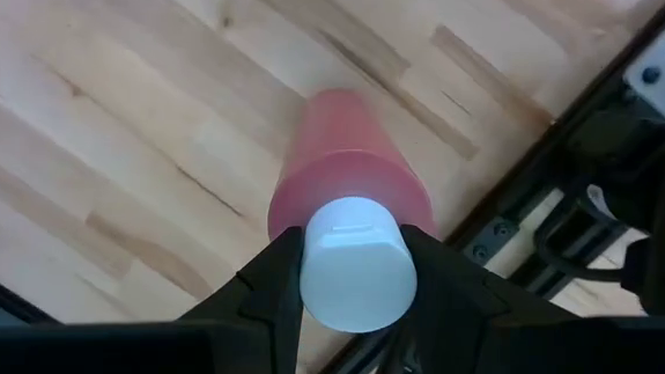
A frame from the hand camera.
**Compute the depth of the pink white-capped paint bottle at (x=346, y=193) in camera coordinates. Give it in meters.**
About 0.109 m from the camera.

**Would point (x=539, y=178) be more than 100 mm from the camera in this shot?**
Yes

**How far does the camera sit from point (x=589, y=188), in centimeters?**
Roughly 21.5 cm from the viewpoint.

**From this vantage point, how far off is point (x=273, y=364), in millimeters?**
It's 63 mm away.

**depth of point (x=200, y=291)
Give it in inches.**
Looks like 11.6 in.

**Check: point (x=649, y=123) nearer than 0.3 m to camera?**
Yes

